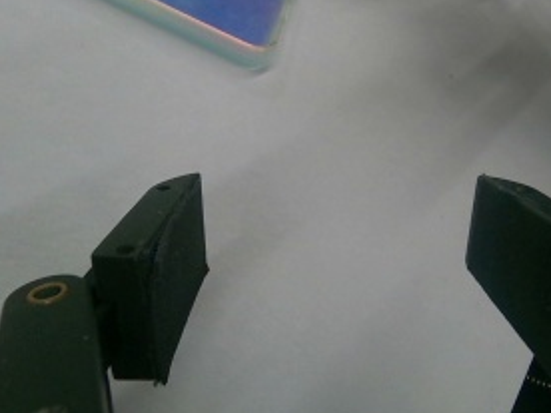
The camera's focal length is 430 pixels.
> Find the distance between the point at (x=538, y=290) and the camera. Answer in centimeters. Format: JSON
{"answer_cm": 8.1}
> Please verify whether the lens is less than 30 centimeters from the point at (x=88, y=68). Format: JSON
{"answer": true}
> Could you estimate how far the point at (x=124, y=94) is from the camera, in centimeters? Format: JSON
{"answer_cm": 15.9}
> Range to the point at (x=24, y=242), in centimeters? Format: JSON
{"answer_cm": 12.7}
> Distance of the point at (x=372, y=230) from the lens, in centimeters? Format: JSON
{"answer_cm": 17.8}
> Is the point at (x=450, y=194) nearer to the camera than the point at (x=308, y=326), or the other way round? Format: JSON
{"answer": "point at (x=308, y=326)"}
